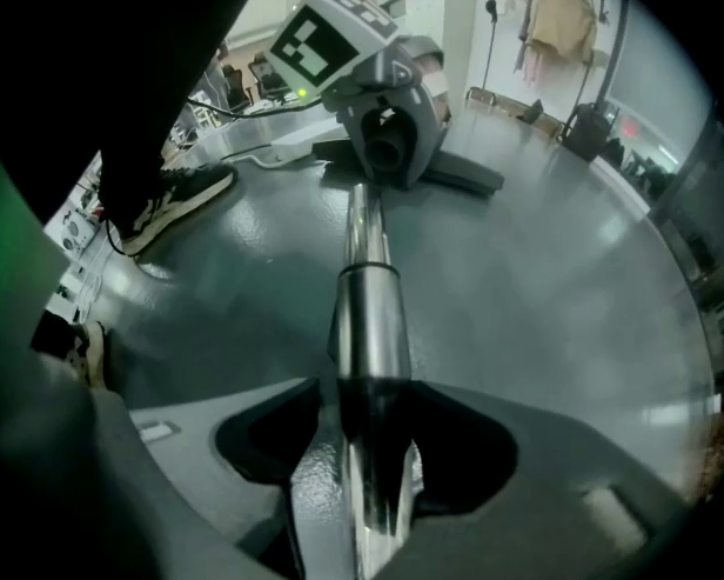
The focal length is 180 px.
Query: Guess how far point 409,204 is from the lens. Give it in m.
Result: 0.189 m
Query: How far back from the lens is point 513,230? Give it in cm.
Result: 16.6 cm
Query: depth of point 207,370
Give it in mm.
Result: 121 mm
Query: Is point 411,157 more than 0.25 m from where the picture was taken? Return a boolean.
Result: false
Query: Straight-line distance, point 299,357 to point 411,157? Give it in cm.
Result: 21.8 cm
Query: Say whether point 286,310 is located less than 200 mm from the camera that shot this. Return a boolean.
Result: true
